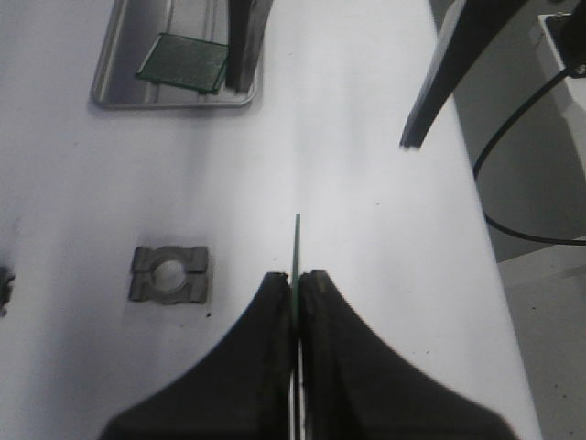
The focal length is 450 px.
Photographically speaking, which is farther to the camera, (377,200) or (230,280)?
(377,200)

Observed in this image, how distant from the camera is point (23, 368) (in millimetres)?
299

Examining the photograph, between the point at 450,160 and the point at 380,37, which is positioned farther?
the point at 380,37

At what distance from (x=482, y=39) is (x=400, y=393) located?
14.9cm

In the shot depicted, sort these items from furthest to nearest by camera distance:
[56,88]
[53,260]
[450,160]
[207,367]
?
[56,88] > [450,160] > [53,260] > [207,367]

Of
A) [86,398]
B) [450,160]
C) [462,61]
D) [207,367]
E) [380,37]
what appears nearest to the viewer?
[207,367]

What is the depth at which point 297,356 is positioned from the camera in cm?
11.4

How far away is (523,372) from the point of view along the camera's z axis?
11.87 inches

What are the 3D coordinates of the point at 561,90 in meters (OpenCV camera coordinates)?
(0.257, -0.105, 0.434)

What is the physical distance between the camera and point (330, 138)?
39.1 centimetres

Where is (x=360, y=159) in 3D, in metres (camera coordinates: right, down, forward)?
(0.057, -0.034, 0.381)

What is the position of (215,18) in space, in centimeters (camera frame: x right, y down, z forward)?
(-7.9, -18.3, 45.7)

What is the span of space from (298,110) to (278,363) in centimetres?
34.0

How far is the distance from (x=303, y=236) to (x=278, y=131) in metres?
0.102

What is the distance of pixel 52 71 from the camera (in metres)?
0.423

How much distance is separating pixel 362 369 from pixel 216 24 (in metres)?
0.441

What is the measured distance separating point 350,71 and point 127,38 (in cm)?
22.0

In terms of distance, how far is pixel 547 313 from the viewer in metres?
0.659

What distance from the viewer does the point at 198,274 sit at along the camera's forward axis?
0.319 meters

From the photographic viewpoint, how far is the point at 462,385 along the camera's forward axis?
0.297 m

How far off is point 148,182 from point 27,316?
128 mm

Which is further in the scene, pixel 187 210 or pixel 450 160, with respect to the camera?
pixel 450 160

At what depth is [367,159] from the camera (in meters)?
0.381
